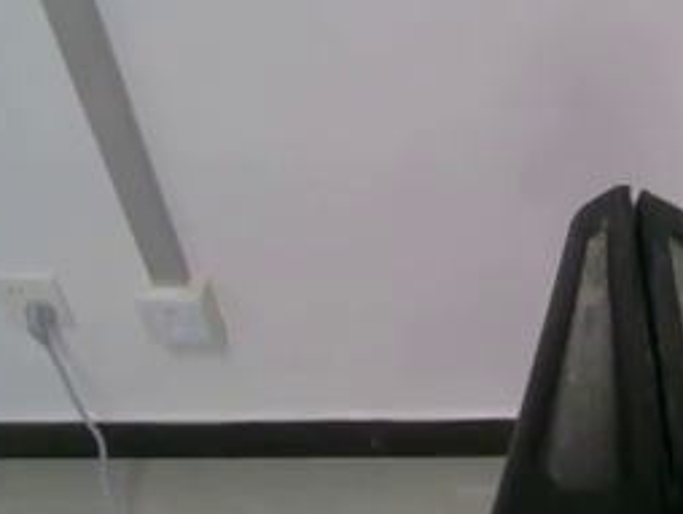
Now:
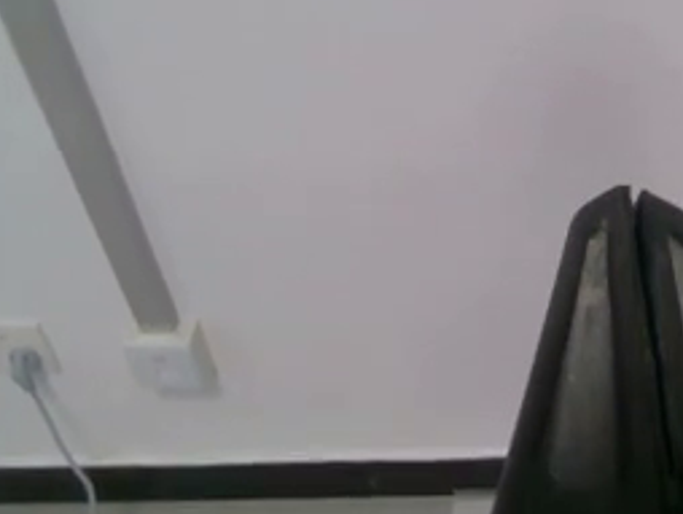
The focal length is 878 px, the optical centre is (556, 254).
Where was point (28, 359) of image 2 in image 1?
[43, 312]
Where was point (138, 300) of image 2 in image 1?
[152, 256]
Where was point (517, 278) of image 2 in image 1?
[516, 238]
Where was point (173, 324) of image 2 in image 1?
[184, 278]
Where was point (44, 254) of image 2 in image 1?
[63, 209]
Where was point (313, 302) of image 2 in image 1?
[320, 260]
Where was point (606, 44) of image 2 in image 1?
[604, 9]
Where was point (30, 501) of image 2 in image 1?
[41, 458]
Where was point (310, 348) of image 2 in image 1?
[316, 306]
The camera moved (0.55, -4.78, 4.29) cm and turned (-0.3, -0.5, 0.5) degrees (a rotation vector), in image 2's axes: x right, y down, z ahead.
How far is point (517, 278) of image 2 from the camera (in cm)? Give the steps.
In image 1: (516, 238)
Lens distortion: small
Without the rotation = (516, 238) rotated by (0.3, 0.5, -0.5) degrees = (524, 234)
Parallax in y = 234 - 278 = -44 px
Pixels from centre = 234 - 254 = -20 px
Depth = (focal length · move down - pixels from centre · move ahead) / parallax = (878 · (-4.78) - (-20) · 4.29) / (-44) = (-4196.84 - (-85.8)) / (-44) = -4111.04 / (-44) = 93.4 cm
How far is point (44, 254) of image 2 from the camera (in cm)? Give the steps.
In image 1: (63, 209)
Lens distortion: small
Without the rotation = (63, 209) rotated by (0.3, 0.5, -0.5) degrees = (73, 209)
Parallax in y = 209 - 254 = -45 px
Pixels from centre = 209 - 254 = -45 px
Depth = (focal length · move down - pixels from centre · move ahead) / parallax = (878 · (-4.78) - (-45) · 4.29) / (-45) = (-4196.84 - (-193.05)) / (-45) = -4003.79 / (-45) = 89.0 cm
